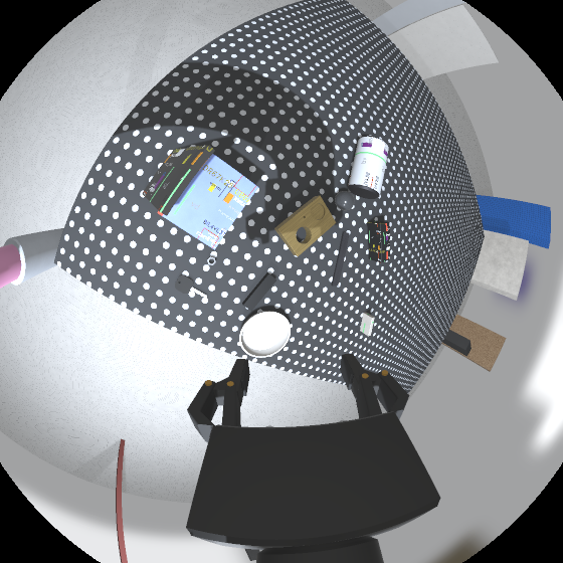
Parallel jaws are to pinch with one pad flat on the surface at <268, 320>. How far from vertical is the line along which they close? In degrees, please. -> 0 deg
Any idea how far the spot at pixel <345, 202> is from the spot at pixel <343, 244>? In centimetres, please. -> 9.2 cm
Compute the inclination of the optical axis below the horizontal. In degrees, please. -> 62 deg
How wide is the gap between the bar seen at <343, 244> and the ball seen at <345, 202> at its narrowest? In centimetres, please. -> 4.7 cm
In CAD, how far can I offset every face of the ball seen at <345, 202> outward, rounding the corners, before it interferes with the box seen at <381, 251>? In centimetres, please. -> 7.2 cm
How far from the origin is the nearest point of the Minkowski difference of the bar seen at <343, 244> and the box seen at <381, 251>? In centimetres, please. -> 5.8 cm
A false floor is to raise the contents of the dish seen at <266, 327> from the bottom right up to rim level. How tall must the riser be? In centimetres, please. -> 1.3 cm
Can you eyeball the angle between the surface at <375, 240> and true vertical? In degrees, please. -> 1 deg
